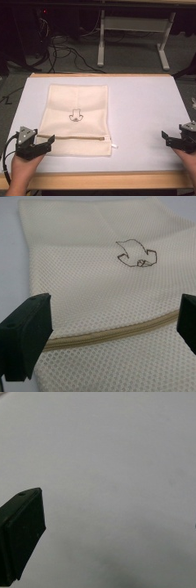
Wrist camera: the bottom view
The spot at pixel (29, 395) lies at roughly 28 cm from the camera.
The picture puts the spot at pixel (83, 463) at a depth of 20 cm.
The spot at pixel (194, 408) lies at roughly 26 cm from the camera.
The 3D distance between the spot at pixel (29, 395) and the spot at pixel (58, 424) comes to 9 cm.
